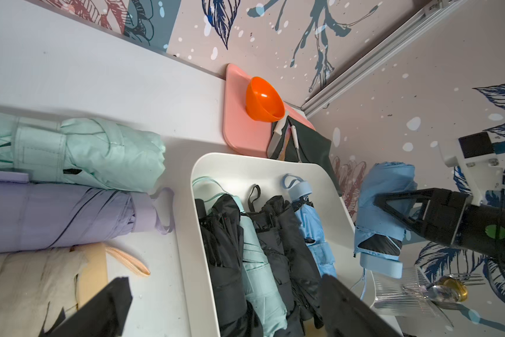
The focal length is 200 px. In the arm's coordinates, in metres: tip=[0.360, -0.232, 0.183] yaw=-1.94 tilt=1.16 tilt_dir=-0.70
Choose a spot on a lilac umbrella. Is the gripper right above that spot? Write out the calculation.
Lilac umbrella: pixel (38, 216)
Going straight down, the gripper lands at: (131, 299)
Gap right in the image: about -0.094 m
Gap up in the image: about 0.047 m
Image right, in the arm's axes = (cos(yaw), sin(yaw)) = (cos(-1.94), sin(-1.94)) = (-0.361, -0.933)
Image up, in the arm's axes = (-sin(yaw), cos(yaw)) = (0.933, -0.361)
Move = gap right * image right + gap up * image up = -0.094 * (-0.361, -0.933) + 0.047 * (0.933, -0.361) = (0.078, 0.071) m
Target = tip + move = (0.360, -0.232) + (0.078, 0.071) = (0.438, -0.161) m
Length of the move = sqrt(0.078^2 + 0.071^2) = 0.105 m
Lined up (within 0.02 m)? 0.105 >= 0.02, so no
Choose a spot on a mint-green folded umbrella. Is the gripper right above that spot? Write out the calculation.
Mint-green folded umbrella: pixel (68, 149)
Going straight down, the gripper lands at: (131, 299)
Gap right in the image: about -0.095 m
Gap up in the image: about 0.104 m
Image right, in the arm's axes = (cos(yaw), sin(yaw)) = (cos(-1.94), sin(-1.94)) = (-0.361, -0.933)
Image up, in the arm's axes = (-sin(yaw), cos(yaw)) = (0.933, -0.361)
Move = gap right * image right + gap up * image up = -0.095 * (-0.361, -0.933) + 0.104 * (0.933, -0.361) = (0.131, 0.051) m
Target = tip + move = (0.360, -0.232) + (0.131, 0.051) = (0.491, -0.181) m
Length of the move = sqrt(0.131^2 + 0.051^2) = 0.141 m
Lined up (within 0.02 m)? 0.141 >= 0.02, so no
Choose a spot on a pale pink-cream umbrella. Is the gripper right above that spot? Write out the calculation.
Pale pink-cream umbrella: pixel (7, 290)
Going straight down, the gripper lands at: (131, 299)
Gap right in the image: about -0.094 m
Gap up in the image: about 0.001 m
Image right, in the arm's axes = (cos(yaw), sin(yaw)) = (cos(-1.94), sin(-1.94)) = (-0.361, -0.933)
Image up, in the arm's axes = (-sin(yaw), cos(yaw)) = (0.933, -0.361)
Move = gap right * image right + gap up * image up = -0.094 * (-0.361, -0.933) + 0.001 * (0.933, -0.361) = (0.035, 0.087) m
Target = tip + move = (0.360, -0.232) + (0.035, 0.087) = (0.395, -0.145) m
Length of the move = sqrt(0.035^2 + 0.087^2) = 0.094 m
Lined up (within 0.02 m)? 0.094 >= 0.02, so no
